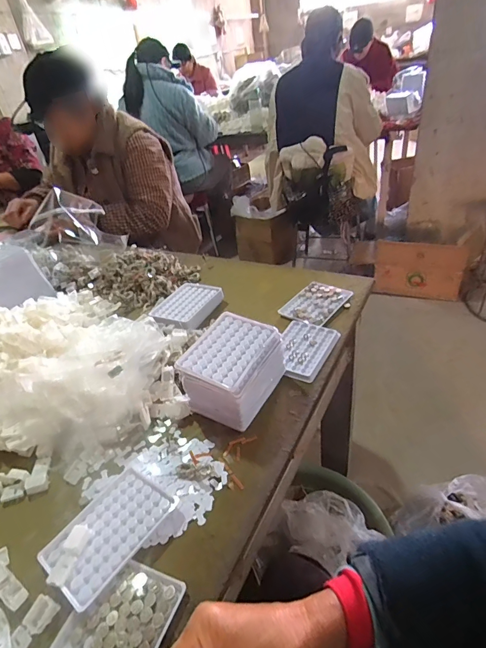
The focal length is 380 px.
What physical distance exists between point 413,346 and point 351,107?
112.6 centimetres

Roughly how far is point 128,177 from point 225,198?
1.58m

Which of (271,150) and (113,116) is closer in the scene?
(113,116)

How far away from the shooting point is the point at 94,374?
527mm

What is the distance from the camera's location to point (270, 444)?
0.49 metres

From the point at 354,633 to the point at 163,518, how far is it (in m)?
0.23

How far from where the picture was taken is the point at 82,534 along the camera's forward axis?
40.1cm

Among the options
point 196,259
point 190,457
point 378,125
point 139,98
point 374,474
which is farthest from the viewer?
point 139,98

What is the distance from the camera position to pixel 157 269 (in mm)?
863

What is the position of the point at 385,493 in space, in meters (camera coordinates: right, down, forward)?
(0.434, 0.516, 1.144)

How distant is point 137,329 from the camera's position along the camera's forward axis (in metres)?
0.63

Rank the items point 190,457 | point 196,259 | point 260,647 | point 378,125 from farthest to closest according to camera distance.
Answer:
point 378,125
point 196,259
point 190,457
point 260,647

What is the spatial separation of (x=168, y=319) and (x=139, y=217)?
664 mm

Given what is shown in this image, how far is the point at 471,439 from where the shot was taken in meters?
1.26

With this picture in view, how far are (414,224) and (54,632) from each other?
223.8cm

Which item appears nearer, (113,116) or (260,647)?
(260,647)

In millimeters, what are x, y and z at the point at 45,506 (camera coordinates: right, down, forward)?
(-243, 224, 462)

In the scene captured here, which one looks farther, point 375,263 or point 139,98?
point 139,98

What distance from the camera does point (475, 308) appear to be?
1.81 metres

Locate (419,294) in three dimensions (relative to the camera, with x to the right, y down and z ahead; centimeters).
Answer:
(89.6, -15.2, 191.6)

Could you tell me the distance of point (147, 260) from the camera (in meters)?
0.89

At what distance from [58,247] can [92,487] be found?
72.0 centimetres

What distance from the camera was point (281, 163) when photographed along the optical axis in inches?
75.82
